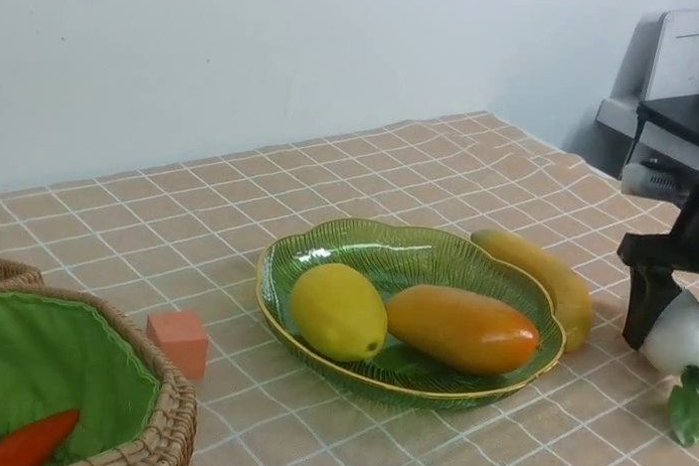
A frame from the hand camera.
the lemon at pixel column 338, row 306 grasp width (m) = 0.068
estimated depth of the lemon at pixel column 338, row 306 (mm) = 695
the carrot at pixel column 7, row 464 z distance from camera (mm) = 496
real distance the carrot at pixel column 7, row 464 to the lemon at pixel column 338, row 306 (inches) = 11.3
